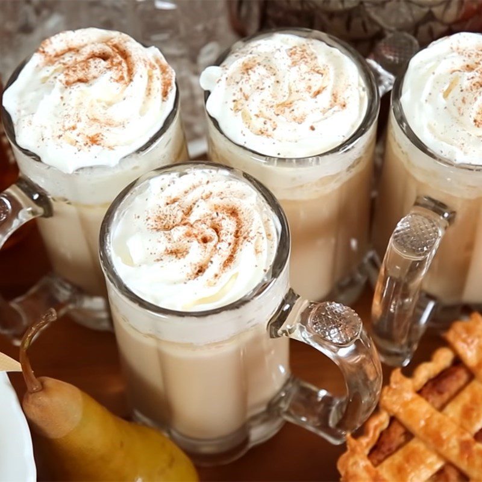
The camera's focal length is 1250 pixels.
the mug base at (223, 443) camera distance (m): 0.59
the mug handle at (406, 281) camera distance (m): 0.55
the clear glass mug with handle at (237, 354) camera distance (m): 0.54
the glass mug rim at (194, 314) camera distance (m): 0.50
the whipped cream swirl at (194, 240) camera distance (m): 0.52
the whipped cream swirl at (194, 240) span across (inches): 3
